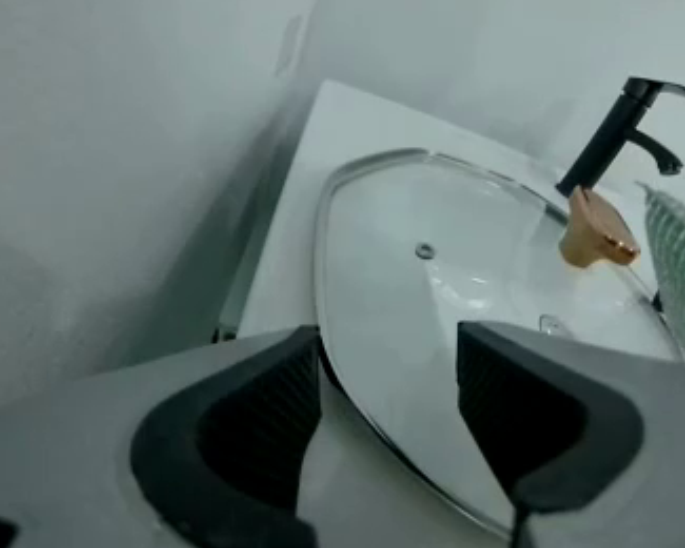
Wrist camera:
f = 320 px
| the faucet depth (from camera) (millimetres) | 257 |
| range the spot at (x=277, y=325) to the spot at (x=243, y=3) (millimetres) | 162 |
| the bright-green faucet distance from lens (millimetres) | Not in the image. |
